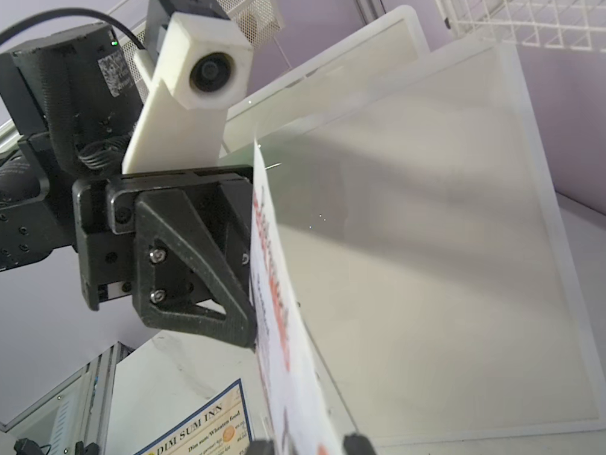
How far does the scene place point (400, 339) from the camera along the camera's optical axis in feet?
1.15

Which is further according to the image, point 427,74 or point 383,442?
point 383,442

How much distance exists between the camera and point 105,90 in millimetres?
235

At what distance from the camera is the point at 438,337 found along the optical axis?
340 mm

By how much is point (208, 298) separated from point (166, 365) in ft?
1.74

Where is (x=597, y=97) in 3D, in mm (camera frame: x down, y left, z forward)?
(-117, -285, 393)

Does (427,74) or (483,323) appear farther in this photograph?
(483,323)

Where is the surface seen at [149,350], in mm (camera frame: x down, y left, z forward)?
(212, 284, 749)

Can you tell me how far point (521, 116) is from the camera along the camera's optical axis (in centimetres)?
25.4

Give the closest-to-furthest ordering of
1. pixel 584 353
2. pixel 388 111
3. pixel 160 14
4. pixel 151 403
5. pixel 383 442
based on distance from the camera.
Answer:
pixel 160 14, pixel 388 111, pixel 584 353, pixel 383 442, pixel 151 403

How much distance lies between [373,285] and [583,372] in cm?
17.1

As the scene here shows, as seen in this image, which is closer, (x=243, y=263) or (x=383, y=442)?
(x=243, y=263)

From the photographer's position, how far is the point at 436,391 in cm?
36.3

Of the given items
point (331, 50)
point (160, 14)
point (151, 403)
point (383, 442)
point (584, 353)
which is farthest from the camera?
point (151, 403)

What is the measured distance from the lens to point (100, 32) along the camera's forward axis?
0.747 feet

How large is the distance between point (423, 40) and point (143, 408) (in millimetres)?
624

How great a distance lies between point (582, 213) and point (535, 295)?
9.78 inches

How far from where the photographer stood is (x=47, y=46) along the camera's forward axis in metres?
0.21

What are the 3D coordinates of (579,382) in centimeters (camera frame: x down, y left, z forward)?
(11.4, -21.7, 31.8)

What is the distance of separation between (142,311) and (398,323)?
22.0 centimetres

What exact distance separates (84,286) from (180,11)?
0.438 feet

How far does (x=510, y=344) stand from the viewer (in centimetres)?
32.2

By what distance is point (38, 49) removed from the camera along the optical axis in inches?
8.38
